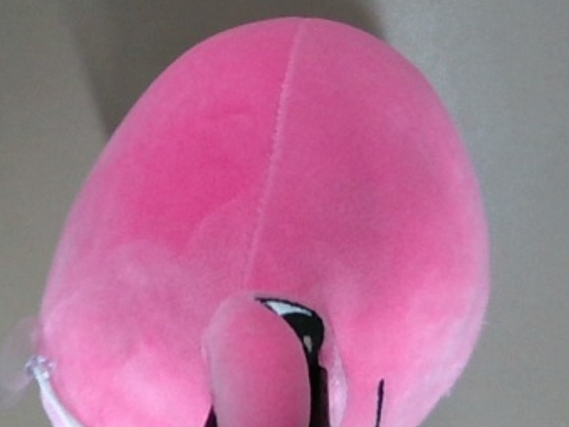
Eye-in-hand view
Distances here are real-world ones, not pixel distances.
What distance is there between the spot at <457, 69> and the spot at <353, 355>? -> 23.5cm
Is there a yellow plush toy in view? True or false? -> false
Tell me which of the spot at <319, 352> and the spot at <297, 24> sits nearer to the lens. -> the spot at <319, 352>
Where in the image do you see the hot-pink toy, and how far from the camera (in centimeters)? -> <281, 197>, 17.2cm
